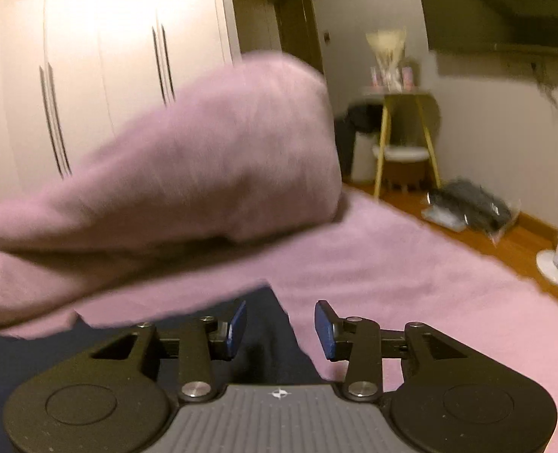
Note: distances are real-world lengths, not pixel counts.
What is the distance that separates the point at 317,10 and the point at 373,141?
64.76 inches

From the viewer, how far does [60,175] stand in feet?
4.642

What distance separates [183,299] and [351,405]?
26.2 cm

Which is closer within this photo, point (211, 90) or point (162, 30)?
point (211, 90)

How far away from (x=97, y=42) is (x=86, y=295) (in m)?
1.808

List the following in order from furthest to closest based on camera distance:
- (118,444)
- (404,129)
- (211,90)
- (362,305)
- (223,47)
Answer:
(404,129)
(223,47)
(211,90)
(362,305)
(118,444)

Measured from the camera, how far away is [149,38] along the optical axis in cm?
137.0

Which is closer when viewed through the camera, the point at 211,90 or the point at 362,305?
the point at 362,305

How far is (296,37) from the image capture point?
2749mm

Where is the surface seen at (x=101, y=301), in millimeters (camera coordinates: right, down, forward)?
(-222, 92, 295)

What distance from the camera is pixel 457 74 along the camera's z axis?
49.26 inches

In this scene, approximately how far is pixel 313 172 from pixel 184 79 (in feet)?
5.338

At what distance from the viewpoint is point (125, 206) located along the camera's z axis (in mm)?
292

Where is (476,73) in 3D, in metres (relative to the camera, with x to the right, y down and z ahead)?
(1.100, -0.870, 1.123)

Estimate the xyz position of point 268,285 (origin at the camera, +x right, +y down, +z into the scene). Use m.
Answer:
(-0.010, 0.058, 0.277)

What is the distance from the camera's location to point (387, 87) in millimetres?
1465

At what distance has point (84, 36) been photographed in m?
1.174

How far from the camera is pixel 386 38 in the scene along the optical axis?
1391 millimetres

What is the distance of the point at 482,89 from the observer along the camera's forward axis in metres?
1.128

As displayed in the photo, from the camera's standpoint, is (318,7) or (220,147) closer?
(220,147)

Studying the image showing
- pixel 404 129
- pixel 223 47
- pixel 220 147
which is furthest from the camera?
pixel 404 129

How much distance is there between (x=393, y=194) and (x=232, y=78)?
5.338ft

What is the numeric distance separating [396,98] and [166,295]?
5.902 ft
